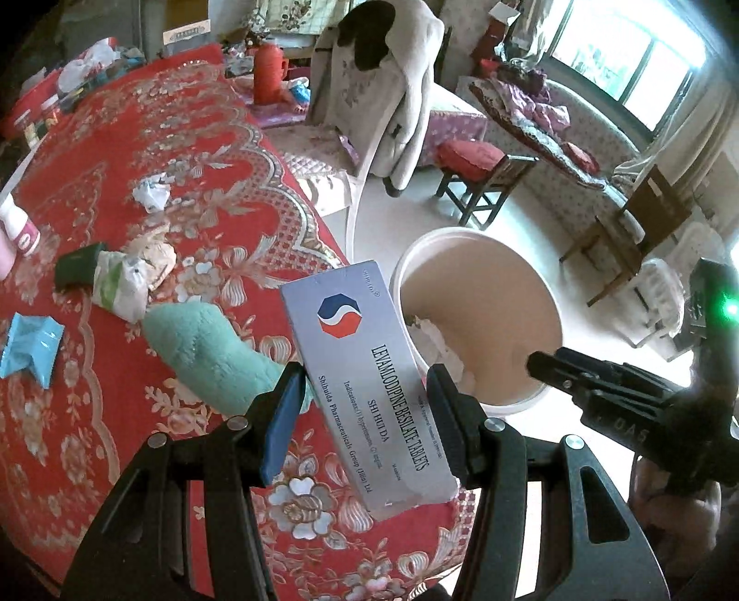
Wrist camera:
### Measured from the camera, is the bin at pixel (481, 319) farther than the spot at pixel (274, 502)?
Yes.

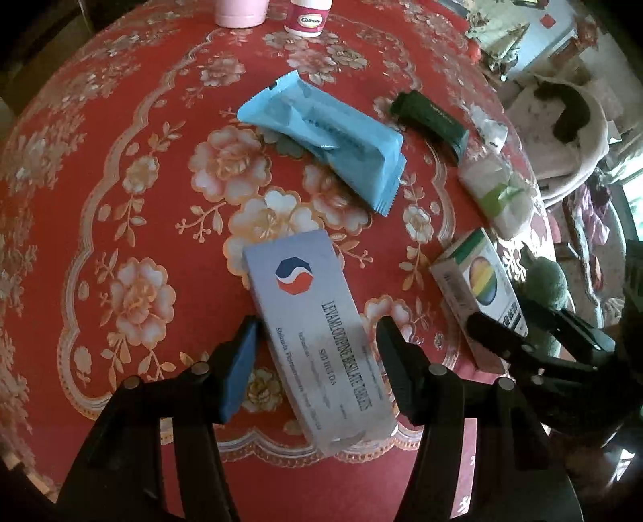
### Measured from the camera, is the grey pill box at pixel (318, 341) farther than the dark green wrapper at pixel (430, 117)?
No.

